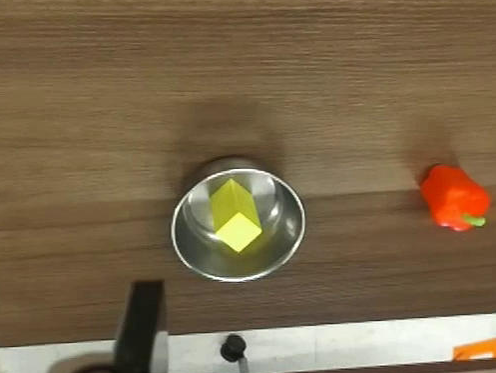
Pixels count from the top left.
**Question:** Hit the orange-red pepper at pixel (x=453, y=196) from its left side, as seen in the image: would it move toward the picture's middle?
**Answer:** no

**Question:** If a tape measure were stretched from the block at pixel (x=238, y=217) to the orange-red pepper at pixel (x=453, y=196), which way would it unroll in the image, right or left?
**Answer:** right

